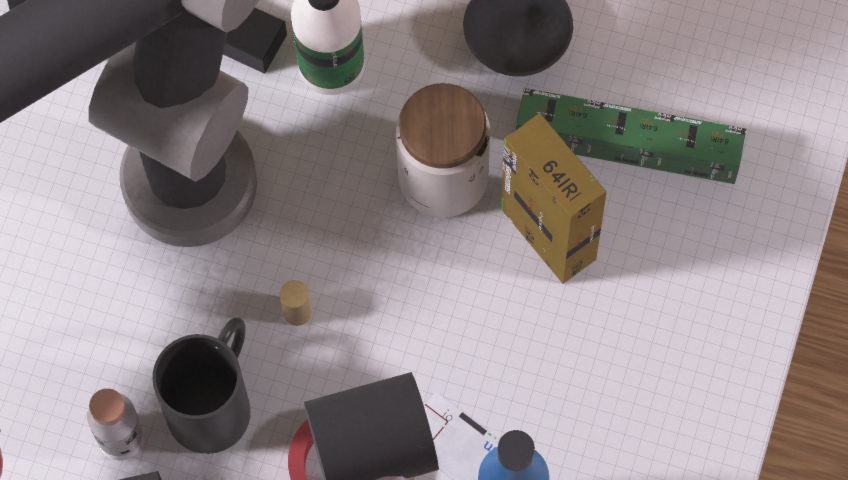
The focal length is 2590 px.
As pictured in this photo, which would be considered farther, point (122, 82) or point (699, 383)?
point (699, 383)

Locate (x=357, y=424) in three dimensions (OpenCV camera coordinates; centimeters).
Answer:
(-4.4, 12.3, 172.3)

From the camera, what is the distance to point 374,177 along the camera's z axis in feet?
7.930

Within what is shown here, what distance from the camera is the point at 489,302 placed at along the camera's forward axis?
2.374 m

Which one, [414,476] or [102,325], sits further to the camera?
[102,325]

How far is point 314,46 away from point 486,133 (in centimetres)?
17.9

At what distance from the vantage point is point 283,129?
2435 millimetres

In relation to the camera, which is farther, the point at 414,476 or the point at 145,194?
the point at 145,194

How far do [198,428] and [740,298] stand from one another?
1.684 feet

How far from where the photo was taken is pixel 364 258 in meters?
2.390

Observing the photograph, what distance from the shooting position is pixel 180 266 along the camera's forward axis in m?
2.389

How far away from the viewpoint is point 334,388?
7.703 ft

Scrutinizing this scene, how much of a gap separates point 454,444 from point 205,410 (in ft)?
0.744

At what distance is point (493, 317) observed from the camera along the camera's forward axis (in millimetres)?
2369

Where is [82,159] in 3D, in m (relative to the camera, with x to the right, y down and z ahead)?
(-0.320, -0.075, 2.427)

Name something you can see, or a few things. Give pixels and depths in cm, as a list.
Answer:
- bottle [115, 424]: 224.5 cm
- jar [443, 150]: 228.1 cm

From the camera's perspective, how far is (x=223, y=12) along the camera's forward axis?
206.7cm

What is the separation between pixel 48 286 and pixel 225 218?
176 millimetres
